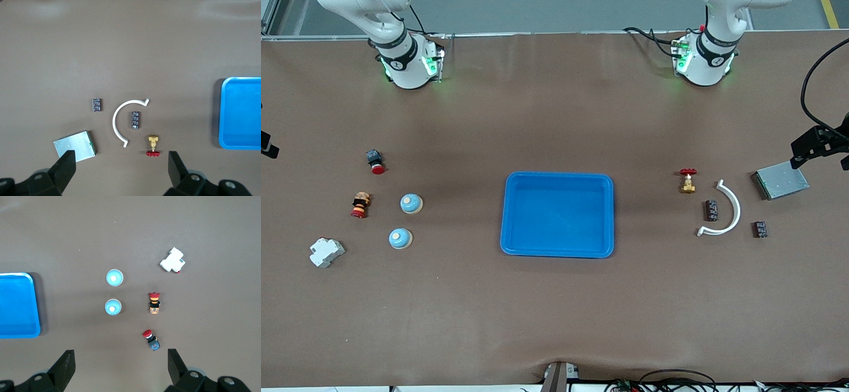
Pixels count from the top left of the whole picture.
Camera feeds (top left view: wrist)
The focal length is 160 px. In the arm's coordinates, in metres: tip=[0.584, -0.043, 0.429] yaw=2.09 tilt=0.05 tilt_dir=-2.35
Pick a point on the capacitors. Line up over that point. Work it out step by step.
Capacitors: pixel (96, 105)
Spot straight below the gripper: (131, 111)
Offset right in the image: about -0.123 m
Offset up in the image: about 0.027 m
Image right, in the arm's axes = (cos(yaw), sin(yaw)) = (cos(2.09), sin(2.09)) = (-0.496, 0.868)
Image up, in the arm's axes = (-sin(yaw), cos(yaw)) = (-0.868, -0.496)
Move = offset right * image right + offset up * image up = -0.123 * (-0.496, 0.868) + 0.027 * (-0.868, -0.496) = (0.038, -0.120) m
Goal = tip + move = (0.584, -0.043) + (0.038, -0.120) = (0.622, -0.163) m
Length of the move = sqrt(0.038^2 + (-0.120)^2) = 0.126 m
Lined up to begin with (within 0.02 m)? 0.126 >= 0.02, so no
